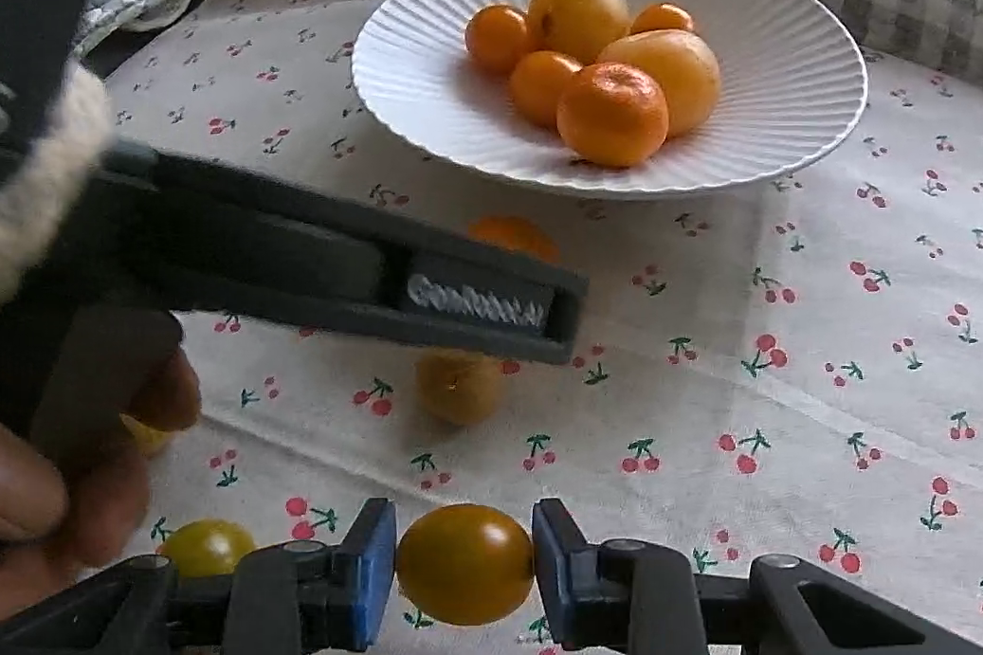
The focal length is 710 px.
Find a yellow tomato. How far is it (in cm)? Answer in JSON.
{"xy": [464, 577], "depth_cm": 12.5}
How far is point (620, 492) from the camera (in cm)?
19.5
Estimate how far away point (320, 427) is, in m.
0.22
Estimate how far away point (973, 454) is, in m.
0.19
